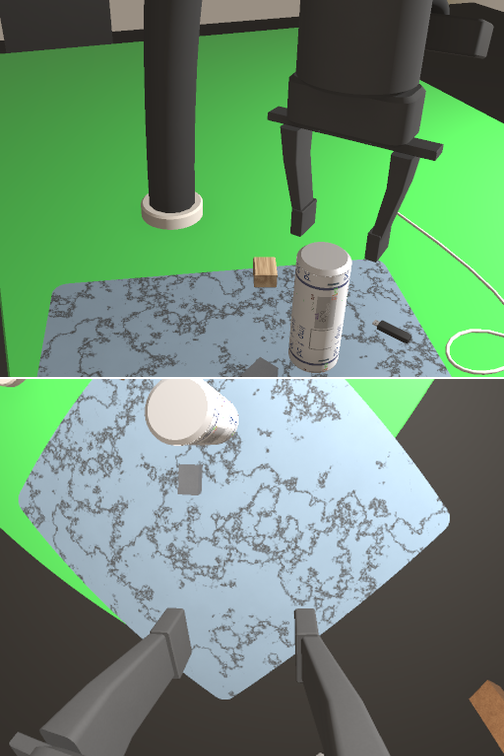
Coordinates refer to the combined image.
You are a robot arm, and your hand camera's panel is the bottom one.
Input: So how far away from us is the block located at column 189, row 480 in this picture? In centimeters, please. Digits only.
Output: 33.1
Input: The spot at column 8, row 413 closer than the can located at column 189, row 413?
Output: No.
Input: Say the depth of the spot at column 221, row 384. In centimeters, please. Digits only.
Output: 30.4
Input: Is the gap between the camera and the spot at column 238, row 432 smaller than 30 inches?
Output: Yes.
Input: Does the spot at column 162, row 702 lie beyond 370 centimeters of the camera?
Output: No.
